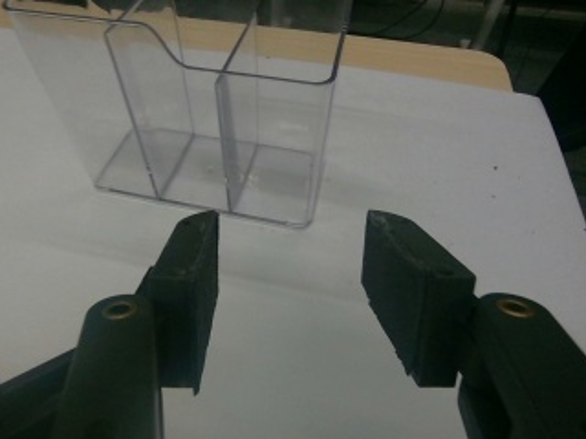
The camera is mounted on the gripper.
How far off is the surface at 343,256 from whoever took this picture?
A) 203 millimeters
B) 129 millimeters
=> A) 203 millimeters
What's the z-distance of the surface at 484,286 from the camera?
A) 324 millimeters
B) 199 millimeters
=> B) 199 millimeters
How much more distant from the viewpoint is the surface at 423,28 than the surface at 141,269?
A) 1448 millimeters
B) 876 millimeters
=> A) 1448 millimeters
Could you figure out which of the surface at 372,96 and the surface at 372,328 is farther away?
A) the surface at 372,96
B) the surface at 372,328
=> A) the surface at 372,96
Where along the depth axis is the surface at 282,352, counting from the camera?
A) 95 millimeters
B) 29 millimeters
C) 170 millimeters
D) 52 millimeters
=> C) 170 millimeters
distance the surface at 372,328 and the surface at 282,352
A) 42 millimeters
B) 75 millimeters
=> A) 42 millimeters
